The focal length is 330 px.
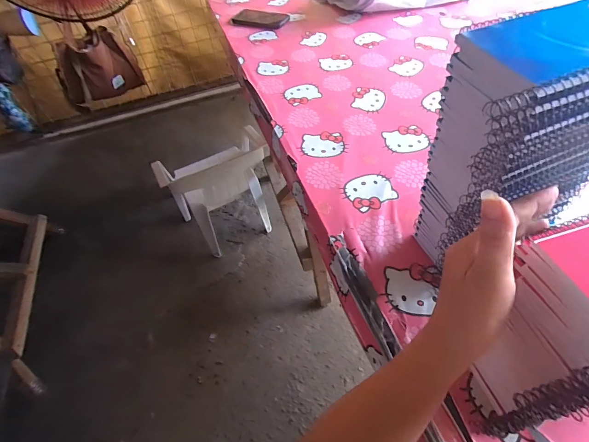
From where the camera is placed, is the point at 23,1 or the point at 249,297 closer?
the point at 23,1

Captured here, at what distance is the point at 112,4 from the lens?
1222 millimetres

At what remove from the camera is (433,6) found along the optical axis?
0.946 metres

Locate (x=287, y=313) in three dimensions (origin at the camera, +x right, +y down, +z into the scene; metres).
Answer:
(-0.029, 0.375, 1.347)

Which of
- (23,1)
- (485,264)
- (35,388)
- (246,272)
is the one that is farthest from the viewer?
(246,272)

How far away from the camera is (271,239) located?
1.556 meters

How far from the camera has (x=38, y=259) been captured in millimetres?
1363

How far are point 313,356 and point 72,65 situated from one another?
1.292m

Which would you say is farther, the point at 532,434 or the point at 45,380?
the point at 45,380

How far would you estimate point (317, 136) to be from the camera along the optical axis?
2.078 ft

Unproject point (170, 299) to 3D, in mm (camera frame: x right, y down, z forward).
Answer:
(-560, 356, 1501)

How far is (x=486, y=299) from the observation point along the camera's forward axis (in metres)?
0.218

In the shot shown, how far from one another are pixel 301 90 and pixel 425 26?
425 mm

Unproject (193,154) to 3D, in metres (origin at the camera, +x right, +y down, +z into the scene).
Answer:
(-0.508, -0.337, 1.665)

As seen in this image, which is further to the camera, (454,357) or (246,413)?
(246,413)

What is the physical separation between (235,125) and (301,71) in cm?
80.2

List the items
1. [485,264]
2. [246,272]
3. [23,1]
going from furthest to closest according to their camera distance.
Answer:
[246,272] → [23,1] → [485,264]

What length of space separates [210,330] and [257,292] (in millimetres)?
237

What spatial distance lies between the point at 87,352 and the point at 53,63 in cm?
113.1

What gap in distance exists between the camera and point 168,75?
154.2cm

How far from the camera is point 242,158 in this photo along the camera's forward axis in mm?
1184

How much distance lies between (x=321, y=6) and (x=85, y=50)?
31.96 inches

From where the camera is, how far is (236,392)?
1.161 metres
